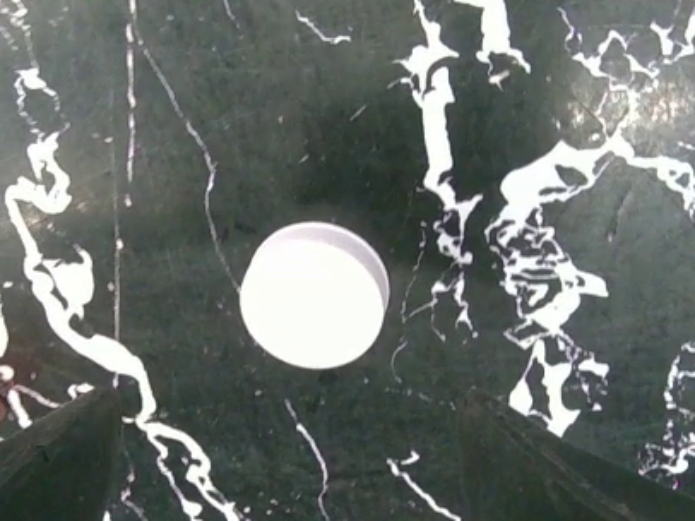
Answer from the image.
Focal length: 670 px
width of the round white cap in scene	4cm
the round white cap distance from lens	18cm
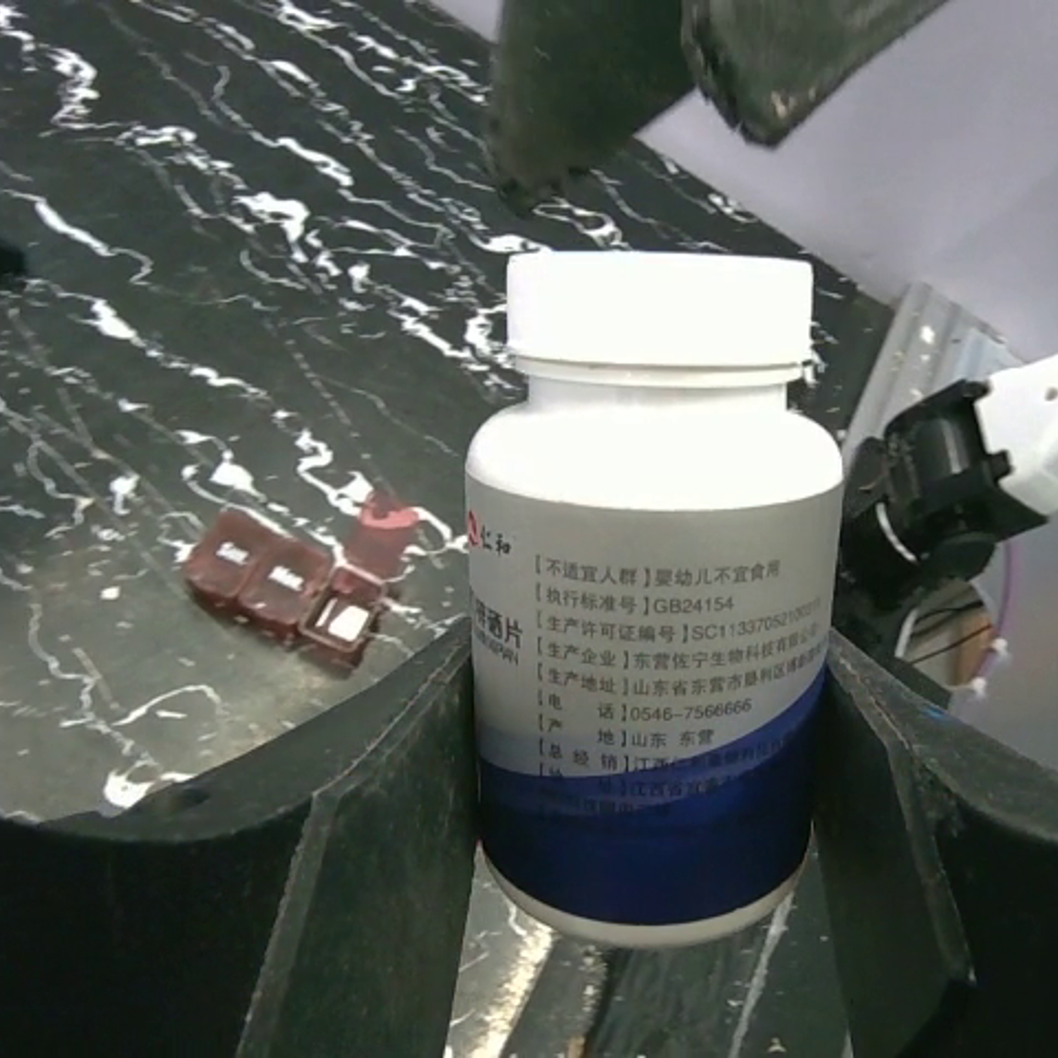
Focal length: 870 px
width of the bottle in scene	5cm
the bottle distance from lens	10cm
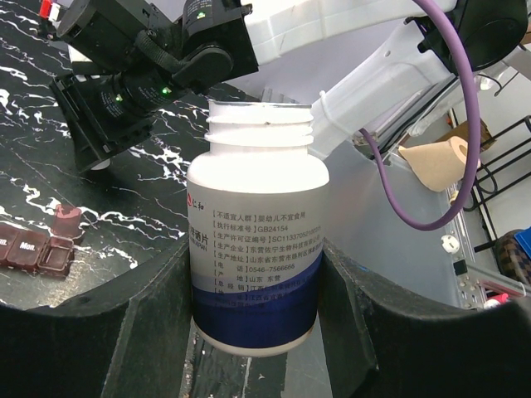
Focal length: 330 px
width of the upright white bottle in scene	5cm
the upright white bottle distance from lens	10cm
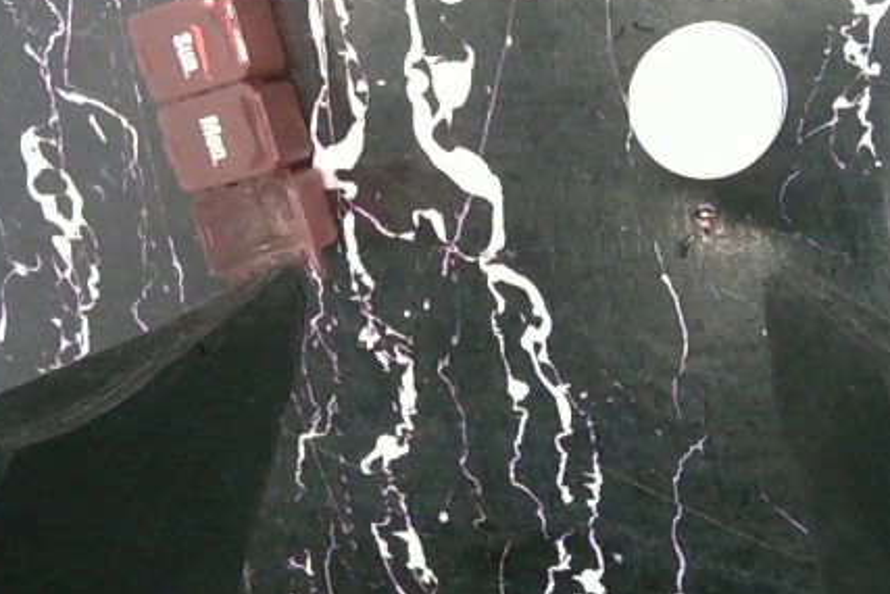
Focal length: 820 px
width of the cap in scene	4cm
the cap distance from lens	21cm
